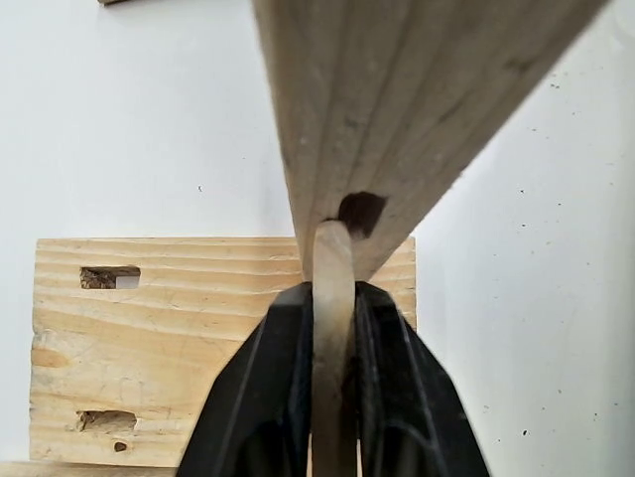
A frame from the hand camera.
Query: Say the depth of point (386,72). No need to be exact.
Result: 4 centimeters
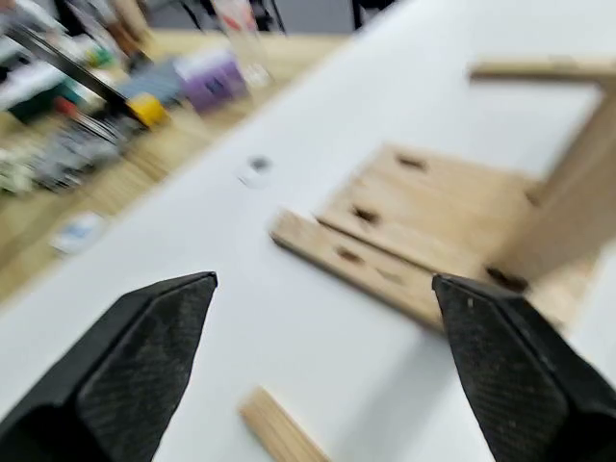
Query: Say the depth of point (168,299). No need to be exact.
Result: 7 centimeters
